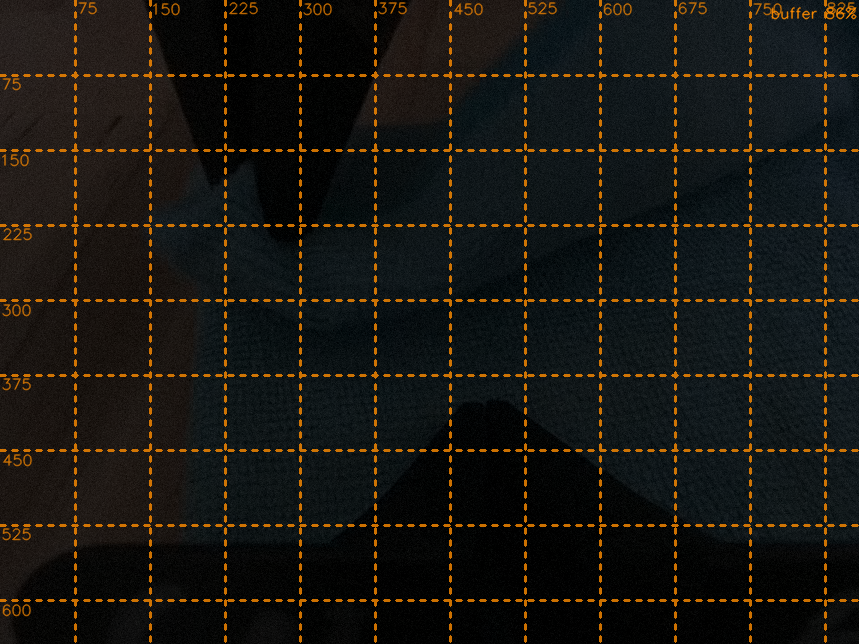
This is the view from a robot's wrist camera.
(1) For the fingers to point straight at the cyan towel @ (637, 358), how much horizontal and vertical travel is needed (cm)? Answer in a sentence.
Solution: The planar move that aligns the end effector with the cyan towel @ (637, 358) is 3.1 centimetres right and 1.1 centimetres up.
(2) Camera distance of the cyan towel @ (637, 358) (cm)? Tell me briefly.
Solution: The camera depth at the cyan towel @ (637, 358) is 11.4 centimetres.
